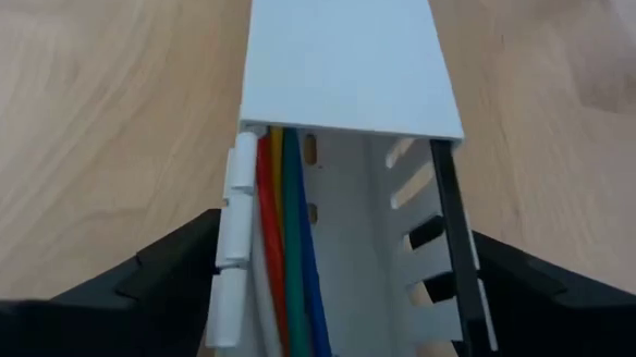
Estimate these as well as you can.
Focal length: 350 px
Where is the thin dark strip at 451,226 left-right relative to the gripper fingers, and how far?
0.024 meters to the right
